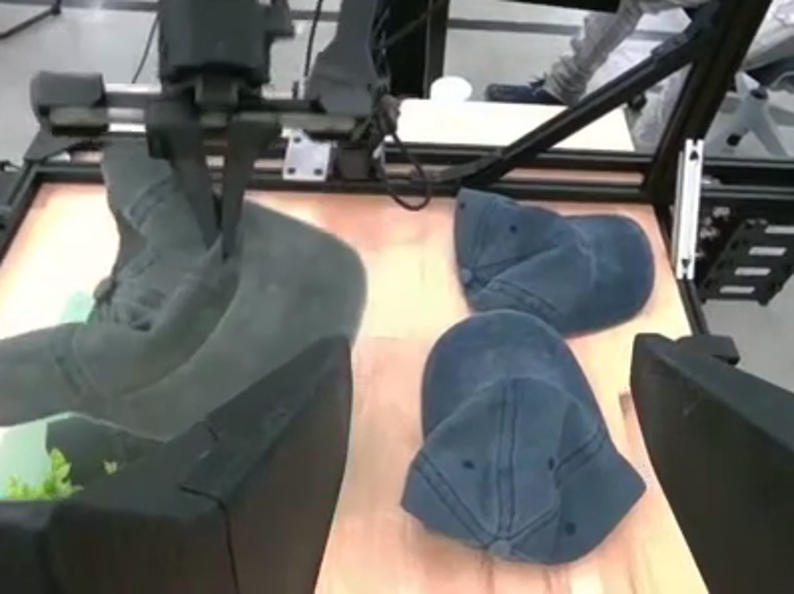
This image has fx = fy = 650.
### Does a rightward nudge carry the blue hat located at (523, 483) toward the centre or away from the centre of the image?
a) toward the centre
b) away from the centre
b

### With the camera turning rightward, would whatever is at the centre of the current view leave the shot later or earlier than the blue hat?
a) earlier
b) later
a

